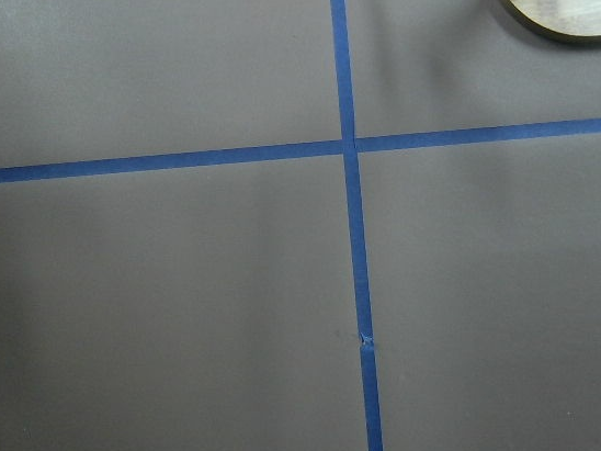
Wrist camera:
### does point (x=173, y=415) exceed 600 mm in distance from the camera
no

### Has point (x=276, y=114) got more than 700 mm of space between it and the camera?
no

### Checking: how far is point (x=288, y=426) from point (x=442, y=226)?
Estimated: 169 mm.

### What's the depth of point (x=93, y=328) in this frame?
Somewhere near 341 mm.

